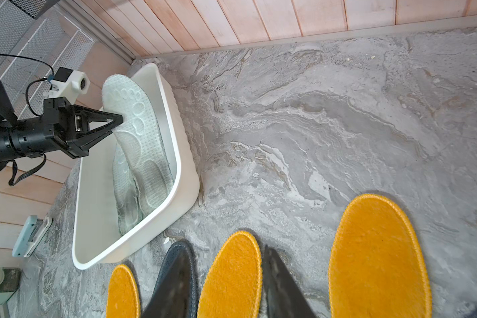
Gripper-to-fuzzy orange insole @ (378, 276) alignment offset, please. right by 141 millimetres, then down by 119 millimetres
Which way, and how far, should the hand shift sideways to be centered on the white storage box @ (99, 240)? left by 235 millimetres
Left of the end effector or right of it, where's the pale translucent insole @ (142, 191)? left
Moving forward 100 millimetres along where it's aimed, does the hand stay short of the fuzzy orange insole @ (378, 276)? no
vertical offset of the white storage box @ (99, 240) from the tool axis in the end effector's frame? down by 254 millimetres
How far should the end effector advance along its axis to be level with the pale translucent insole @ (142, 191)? about 263 millimetres
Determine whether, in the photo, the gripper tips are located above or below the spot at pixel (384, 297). above
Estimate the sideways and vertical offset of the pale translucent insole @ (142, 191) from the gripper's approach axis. left by 162 millimetres, then down by 186 millimetres
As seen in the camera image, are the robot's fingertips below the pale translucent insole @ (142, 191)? yes
